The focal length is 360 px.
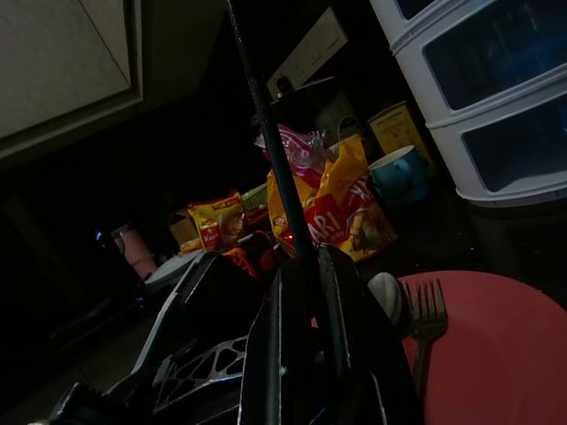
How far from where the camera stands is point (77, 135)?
46.95 inches

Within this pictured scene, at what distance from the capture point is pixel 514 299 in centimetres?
22.5

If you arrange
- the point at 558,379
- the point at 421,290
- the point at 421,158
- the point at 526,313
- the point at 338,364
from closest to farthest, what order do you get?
the point at 338,364 < the point at 558,379 < the point at 526,313 < the point at 421,290 < the point at 421,158

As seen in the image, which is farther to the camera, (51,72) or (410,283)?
(51,72)

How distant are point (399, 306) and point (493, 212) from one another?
0.674 ft

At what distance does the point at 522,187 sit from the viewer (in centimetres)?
38.3

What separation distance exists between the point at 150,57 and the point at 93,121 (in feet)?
1.066

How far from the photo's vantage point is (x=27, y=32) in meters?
1.078

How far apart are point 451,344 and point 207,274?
0.160 m

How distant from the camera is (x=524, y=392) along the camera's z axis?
0.171 m

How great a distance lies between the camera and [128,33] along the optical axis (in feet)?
2.929

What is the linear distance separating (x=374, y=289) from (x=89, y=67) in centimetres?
120.0

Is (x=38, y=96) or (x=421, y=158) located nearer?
(x=421, y=158)

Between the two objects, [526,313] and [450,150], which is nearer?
[526,313]

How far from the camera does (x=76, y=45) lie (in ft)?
3.706

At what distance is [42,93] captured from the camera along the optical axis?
1.076 meters

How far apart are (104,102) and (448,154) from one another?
111.2 centimetres

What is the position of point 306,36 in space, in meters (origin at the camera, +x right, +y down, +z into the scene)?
(0.059, -0.395, 0.846)

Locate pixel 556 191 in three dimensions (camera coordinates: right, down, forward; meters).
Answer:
(0.274, -0.011, 0.352)

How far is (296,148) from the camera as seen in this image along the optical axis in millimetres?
463

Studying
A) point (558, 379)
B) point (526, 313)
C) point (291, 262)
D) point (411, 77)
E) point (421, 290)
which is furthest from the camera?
point (411, 77)

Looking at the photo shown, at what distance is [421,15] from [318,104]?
291 mm

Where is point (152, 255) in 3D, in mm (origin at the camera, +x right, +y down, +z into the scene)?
(-417, 170, 1153)
